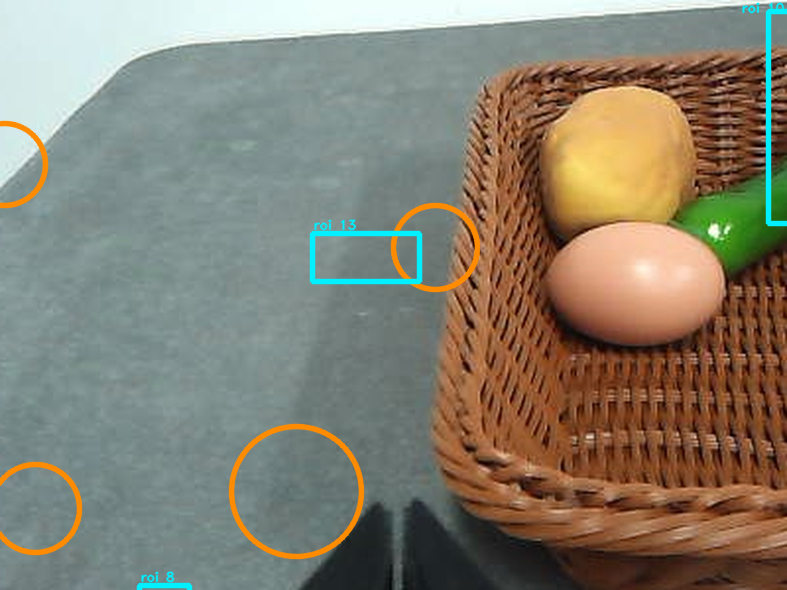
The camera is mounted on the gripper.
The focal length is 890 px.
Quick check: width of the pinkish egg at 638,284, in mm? 42
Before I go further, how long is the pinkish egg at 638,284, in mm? 60
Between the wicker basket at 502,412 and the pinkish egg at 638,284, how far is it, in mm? 80
